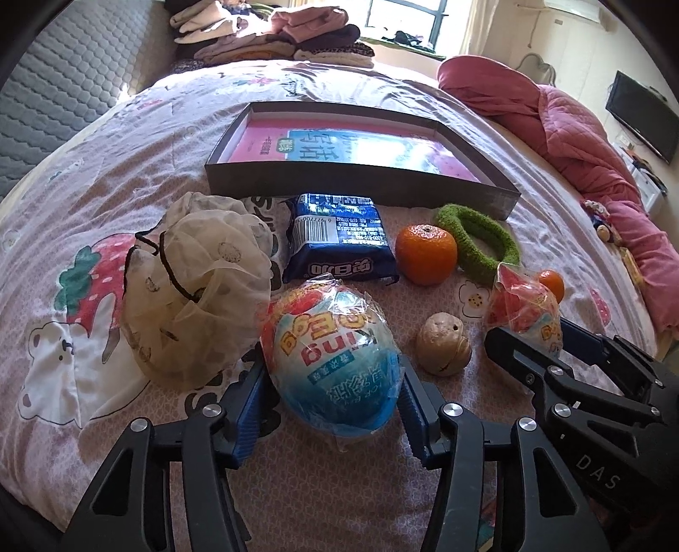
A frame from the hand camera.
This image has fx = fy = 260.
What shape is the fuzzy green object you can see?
A ring
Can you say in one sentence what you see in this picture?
Black gripper jaws reach over a bed with a patterned sheet, where a shallow dark-sided box and an assortment of small items such as fruit, a walnut and wrapped packages are laid out.
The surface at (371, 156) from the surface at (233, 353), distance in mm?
249
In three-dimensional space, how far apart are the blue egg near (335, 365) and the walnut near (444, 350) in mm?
63
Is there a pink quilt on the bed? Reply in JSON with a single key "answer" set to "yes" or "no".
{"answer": "yes"}
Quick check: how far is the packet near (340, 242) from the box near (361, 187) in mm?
83
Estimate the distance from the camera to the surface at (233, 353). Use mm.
109
